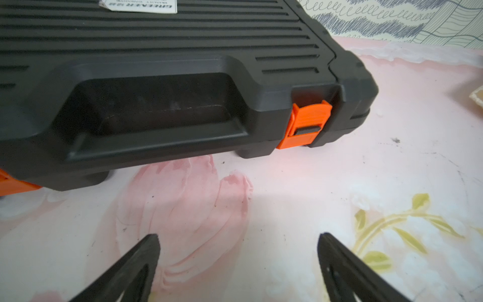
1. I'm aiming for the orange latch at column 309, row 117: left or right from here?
Right.
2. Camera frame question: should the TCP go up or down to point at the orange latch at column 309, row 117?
Up.
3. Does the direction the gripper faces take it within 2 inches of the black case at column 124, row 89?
No.
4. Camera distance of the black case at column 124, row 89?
About 4.8 inches.
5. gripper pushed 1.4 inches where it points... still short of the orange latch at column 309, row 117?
Yes.
